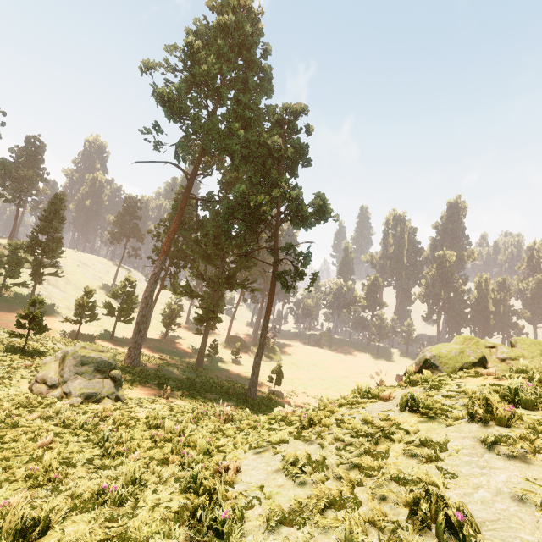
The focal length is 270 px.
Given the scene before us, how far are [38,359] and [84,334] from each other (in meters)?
20.5

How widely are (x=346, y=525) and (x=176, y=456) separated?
407 centimetres

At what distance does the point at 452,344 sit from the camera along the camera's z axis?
10.7 metres

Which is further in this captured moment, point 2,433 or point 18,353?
point 18,353

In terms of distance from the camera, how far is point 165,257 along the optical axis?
91.7ft

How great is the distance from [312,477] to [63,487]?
426 centimetres

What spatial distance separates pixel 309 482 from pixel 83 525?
2.88m

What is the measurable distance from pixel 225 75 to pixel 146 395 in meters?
27.8

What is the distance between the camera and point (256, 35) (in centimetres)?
2756

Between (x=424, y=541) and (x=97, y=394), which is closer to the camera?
(x=424, y=541)

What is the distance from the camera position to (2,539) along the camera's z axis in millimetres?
2938

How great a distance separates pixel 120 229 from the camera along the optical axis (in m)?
66.8

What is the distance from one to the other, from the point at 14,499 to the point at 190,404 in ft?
45.4

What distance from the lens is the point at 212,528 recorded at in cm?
302

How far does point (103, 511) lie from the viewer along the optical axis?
3.66m

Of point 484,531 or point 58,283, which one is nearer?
point 484,531

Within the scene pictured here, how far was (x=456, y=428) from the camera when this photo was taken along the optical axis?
4391 millimetres

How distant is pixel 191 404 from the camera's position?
17000mm

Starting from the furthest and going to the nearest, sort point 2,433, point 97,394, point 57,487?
point 97,394
point 2,433
point 57,487

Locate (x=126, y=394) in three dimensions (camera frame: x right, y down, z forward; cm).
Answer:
(-866, 739, 1625)

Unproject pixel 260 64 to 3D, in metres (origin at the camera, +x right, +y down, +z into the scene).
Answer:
(-1.11, -21.69, 28.50)

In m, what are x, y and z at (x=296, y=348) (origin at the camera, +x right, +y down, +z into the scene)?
(7.13, 21.39, 74.81)

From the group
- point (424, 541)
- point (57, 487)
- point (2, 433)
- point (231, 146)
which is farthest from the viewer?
point (231, 146)
